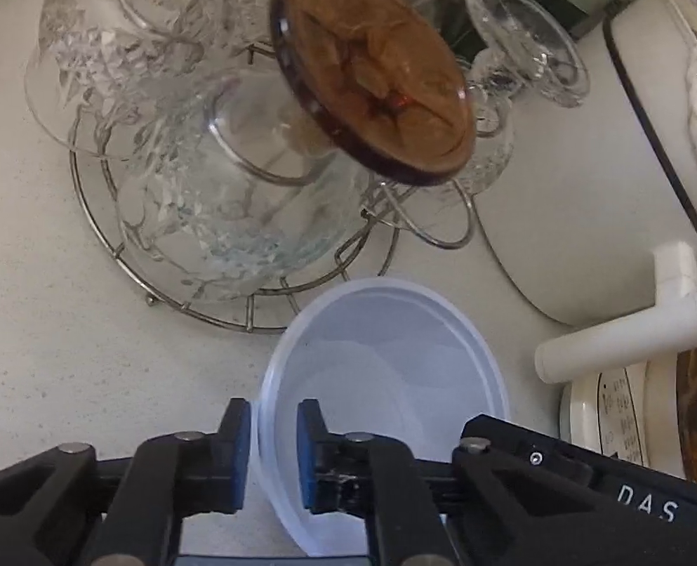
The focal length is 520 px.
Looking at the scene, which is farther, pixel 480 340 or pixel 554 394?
pixel 554 394

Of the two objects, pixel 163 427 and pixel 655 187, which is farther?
pixel 655 187

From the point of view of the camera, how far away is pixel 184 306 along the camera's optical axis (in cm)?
20.6

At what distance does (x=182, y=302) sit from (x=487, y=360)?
0.421 feet

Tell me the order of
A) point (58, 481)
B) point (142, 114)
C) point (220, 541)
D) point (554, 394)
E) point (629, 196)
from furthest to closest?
point (554, 394)
point (629, 196)
point (220, 541)
point (142, 114)
point (58, 481)

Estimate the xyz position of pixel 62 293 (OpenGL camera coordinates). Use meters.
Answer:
(-0.110, -0.004, -0.183)

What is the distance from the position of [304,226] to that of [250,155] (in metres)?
0.028

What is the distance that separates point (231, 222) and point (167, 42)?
0.185 feet

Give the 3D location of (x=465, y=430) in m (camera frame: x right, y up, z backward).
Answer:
(0.048, -0.058, -0.203)

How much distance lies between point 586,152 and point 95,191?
0.240 metres

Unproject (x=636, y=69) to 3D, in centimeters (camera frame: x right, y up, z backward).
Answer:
(14.9, 10.6, -22.2)

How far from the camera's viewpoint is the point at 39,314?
0.175 metres

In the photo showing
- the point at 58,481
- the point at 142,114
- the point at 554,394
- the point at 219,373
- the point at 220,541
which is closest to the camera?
the point at 58,481

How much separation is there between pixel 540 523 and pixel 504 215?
260 mm

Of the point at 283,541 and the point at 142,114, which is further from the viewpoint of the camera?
the point at 283,541

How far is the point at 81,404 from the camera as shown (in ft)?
0.572

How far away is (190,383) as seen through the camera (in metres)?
0.201

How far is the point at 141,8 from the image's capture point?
13.1cm

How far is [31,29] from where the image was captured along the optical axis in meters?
0.206

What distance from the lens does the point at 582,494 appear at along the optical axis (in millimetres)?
81

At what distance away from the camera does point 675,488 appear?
0.401 ft

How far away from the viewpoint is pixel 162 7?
130 mm

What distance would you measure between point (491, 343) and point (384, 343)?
0.345 feet
